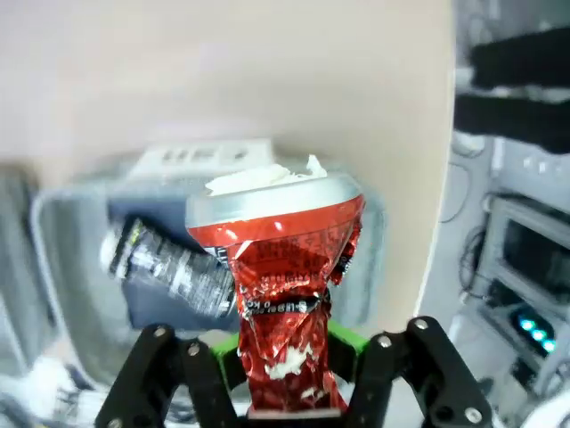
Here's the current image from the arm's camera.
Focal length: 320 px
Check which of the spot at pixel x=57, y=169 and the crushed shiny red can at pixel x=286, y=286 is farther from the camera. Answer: the spot at pixel x=57, y=169
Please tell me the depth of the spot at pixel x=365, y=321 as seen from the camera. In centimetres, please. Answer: 27.8 cm
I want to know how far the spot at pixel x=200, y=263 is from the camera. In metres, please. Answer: 0.284 m
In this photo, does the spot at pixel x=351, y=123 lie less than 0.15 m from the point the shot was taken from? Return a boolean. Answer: false
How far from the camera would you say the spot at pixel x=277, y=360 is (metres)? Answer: 0.098 m
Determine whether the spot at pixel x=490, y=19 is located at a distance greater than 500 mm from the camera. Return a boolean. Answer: true
